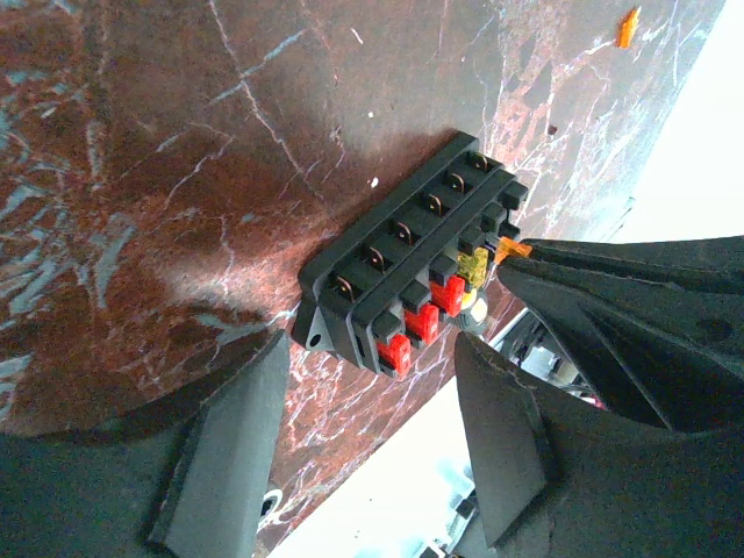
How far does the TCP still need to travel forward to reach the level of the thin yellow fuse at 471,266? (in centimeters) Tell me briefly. 2.8 cm forward.
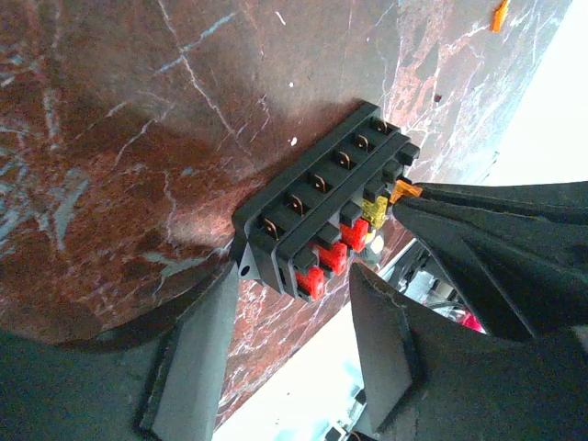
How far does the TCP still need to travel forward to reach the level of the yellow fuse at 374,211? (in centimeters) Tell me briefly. 2.4 cm forward.
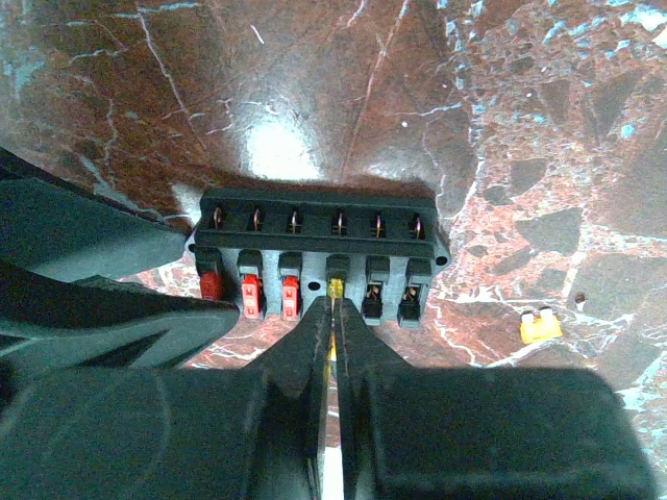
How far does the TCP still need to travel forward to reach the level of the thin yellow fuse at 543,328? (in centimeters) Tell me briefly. 2.0 cm forward.
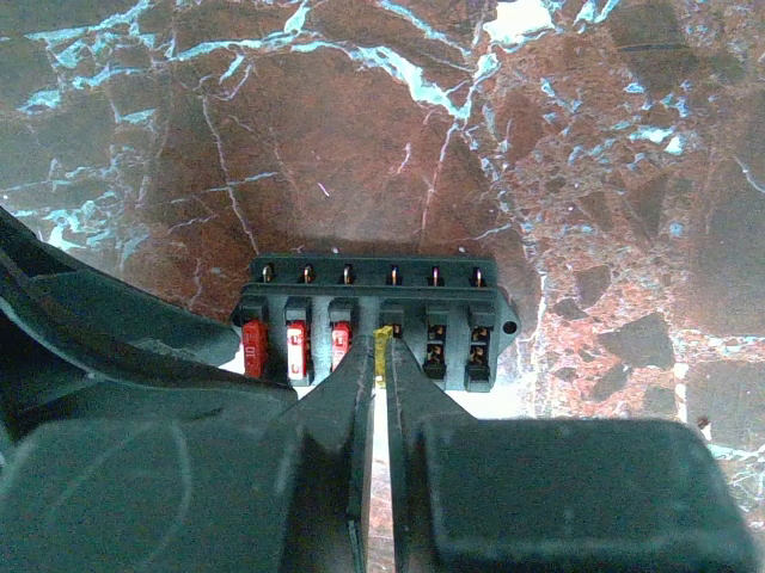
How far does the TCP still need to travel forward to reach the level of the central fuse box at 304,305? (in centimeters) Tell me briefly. 1.9 cm forward.
